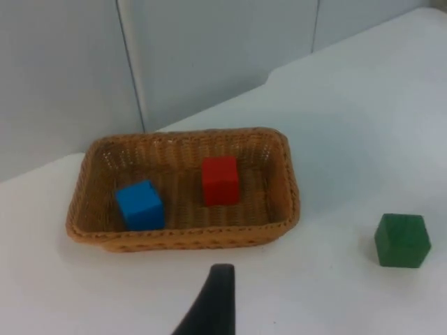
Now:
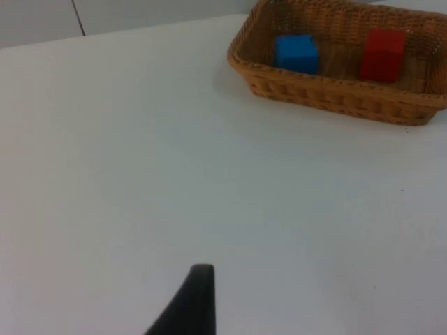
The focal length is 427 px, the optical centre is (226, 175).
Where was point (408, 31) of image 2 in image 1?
[237, 147]
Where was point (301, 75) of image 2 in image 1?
[149, 232]
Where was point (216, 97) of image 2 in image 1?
[66, 266]
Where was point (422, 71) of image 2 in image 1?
[260, 181]
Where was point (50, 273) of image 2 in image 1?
out of view
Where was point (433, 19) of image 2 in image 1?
[255, 134]
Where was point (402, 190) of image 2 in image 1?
[275, 322]
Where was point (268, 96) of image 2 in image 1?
[123, 250]
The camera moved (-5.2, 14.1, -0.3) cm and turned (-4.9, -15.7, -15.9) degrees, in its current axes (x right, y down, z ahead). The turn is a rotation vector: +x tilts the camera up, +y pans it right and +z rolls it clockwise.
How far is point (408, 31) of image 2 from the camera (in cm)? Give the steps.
In image 1: (237, 147)
Lens distortion: small
Corrected for the turn = (237, 147) rotated by (4.9, 15.7, 15.9) degrees = (370, 129)
Disparity in y = 129 - 31 = 98 px
Pixels from centre = 129 - 175 = -46 px
Depth = (focal length × move down - pixels from centre × move ahead) / disparity = (427 × 14.1 - (-46) × (-0.3)) / 98 = (6020.7 - 13.8) / 98 = 6006.9 / 98 = 61.3 cm
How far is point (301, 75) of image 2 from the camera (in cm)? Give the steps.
In image 1: (149, 232)
Lens distortion: small
Corrected for the turn = (149, 232) rotated by (4.9, 15.7, 15.9) degrees = (258, 188)
Disparity in y = 188 - 75 = 113 px
Pixels from centre = 188 - 175 = 13 px
Depth = (focal length × move down - pixels from centre × move ahead) / disparity = (427 × 14.1 - 13 × (-0.3)) / 113 = (6020.7 - (-3.9)) / 113 = 6024.6 / 113 = 53.3 cm
